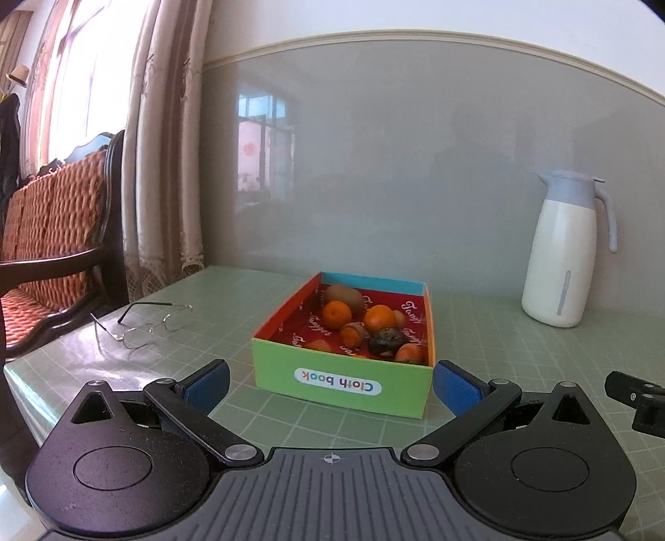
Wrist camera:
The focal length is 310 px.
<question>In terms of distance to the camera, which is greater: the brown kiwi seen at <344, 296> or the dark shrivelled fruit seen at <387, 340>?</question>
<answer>The brown kiwi</answer>
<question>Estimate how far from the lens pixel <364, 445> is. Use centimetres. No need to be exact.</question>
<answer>23 centimetres</answer>
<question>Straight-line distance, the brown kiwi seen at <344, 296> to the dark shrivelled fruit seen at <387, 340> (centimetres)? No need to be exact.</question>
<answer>11 centimetres</answer>
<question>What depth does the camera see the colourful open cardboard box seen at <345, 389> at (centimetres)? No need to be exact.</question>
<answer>26 centimetres</answer>
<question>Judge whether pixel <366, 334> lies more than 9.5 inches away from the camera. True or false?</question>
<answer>True</answer>
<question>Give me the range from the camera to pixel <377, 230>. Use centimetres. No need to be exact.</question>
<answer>62 centimetres</answer>
